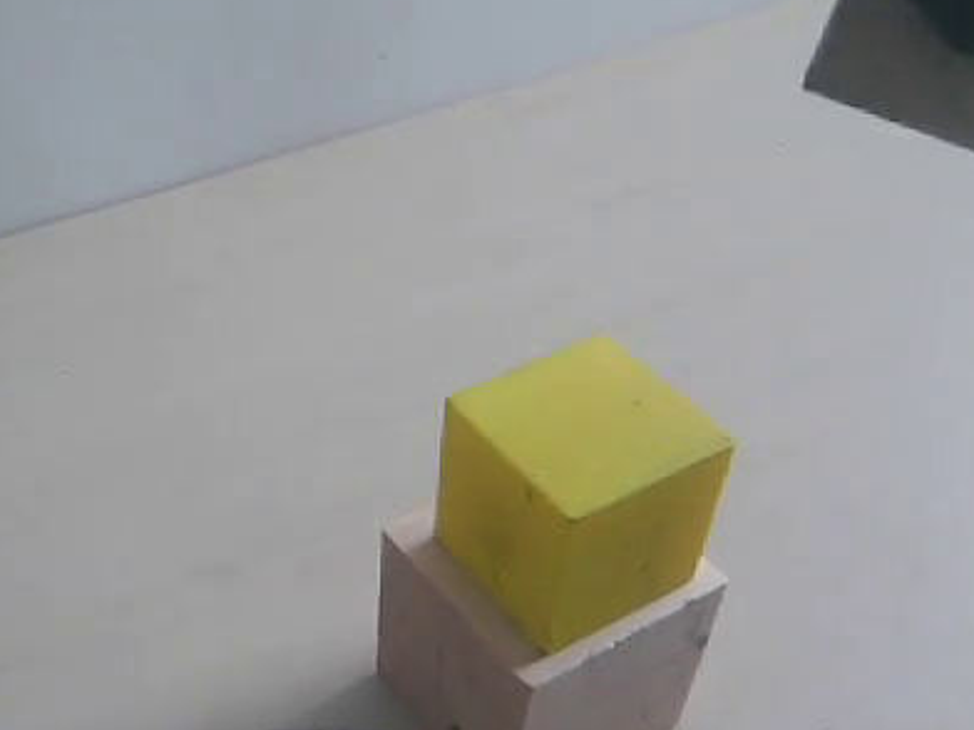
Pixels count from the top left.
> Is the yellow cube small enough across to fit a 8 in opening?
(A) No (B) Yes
(B) Yes
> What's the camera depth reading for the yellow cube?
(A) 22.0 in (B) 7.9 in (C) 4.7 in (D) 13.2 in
(D) 13.2 in
